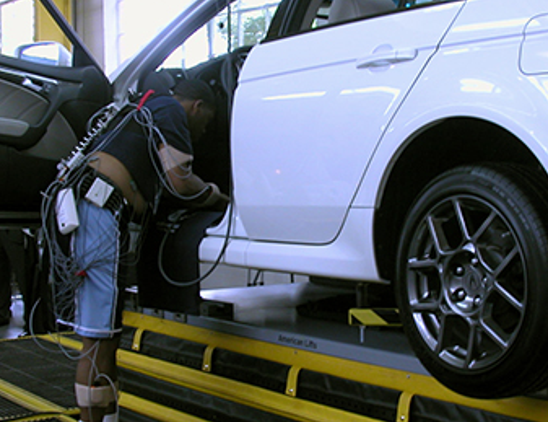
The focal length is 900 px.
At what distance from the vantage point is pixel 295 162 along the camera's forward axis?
298 cm

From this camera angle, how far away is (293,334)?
3.29 meters

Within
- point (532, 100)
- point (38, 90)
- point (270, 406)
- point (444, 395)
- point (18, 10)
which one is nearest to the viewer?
point (532, 100)

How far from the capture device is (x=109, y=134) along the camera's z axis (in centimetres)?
358

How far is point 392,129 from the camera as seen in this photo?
2599mm

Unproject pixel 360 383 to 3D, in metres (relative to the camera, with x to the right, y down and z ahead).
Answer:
(0.28, 0.57, 2.95)

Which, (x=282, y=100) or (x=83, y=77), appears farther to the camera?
(x=83, y=77)

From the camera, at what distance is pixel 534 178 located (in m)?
2.30

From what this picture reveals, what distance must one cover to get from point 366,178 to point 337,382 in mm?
758

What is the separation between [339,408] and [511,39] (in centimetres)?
137

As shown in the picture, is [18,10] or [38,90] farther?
[18,10]

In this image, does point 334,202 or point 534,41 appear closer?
point 534,41

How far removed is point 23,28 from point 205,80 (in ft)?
38.1

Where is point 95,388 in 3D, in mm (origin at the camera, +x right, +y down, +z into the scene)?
(-693, 688, 3519)

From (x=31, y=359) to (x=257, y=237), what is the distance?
3248mm

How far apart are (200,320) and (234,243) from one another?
573mm

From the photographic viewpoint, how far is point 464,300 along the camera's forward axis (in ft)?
7.84

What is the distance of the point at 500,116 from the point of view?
230 centimetres

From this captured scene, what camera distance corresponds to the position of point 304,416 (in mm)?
3121

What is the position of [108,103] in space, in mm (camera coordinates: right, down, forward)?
(-799, -518, 4384)

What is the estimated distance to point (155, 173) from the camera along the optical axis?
11.8 ft

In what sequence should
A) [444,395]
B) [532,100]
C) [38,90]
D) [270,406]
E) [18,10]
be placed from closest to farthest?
[532,100] < [444,395] < [270,406] < [38,90] < [18,10]

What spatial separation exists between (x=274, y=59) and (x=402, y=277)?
99 cm
